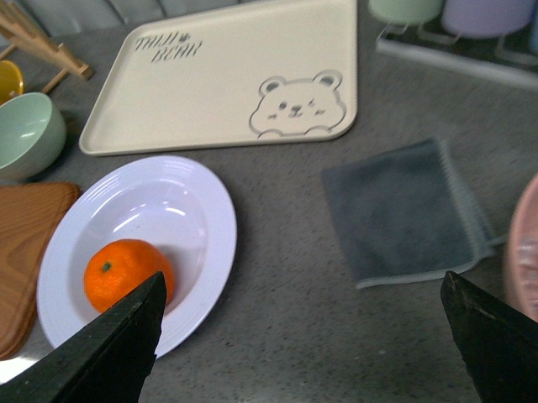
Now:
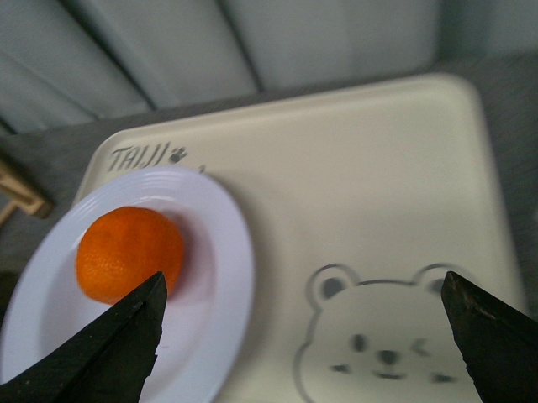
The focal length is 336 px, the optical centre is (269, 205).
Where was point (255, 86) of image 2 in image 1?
out of view
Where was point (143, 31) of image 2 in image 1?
out of view
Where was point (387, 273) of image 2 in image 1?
[302, 76]
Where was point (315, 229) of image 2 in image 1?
[265, 62]
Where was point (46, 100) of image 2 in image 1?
[88, 1]
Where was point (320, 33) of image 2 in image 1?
out of view
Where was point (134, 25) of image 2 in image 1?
out of view
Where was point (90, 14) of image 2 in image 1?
out of view
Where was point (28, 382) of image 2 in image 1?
on the gripper
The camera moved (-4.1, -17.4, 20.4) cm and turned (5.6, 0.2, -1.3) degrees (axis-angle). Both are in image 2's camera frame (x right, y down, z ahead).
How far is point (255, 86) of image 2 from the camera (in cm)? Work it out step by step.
Same point in image 1: out of view, so can't triangulate
Depth by eye ≈ 34.2 cm
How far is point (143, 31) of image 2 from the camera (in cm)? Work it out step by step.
Same point in image 1: out of view, so can't triangulate
Depth by eye ≈ 29.7 cm
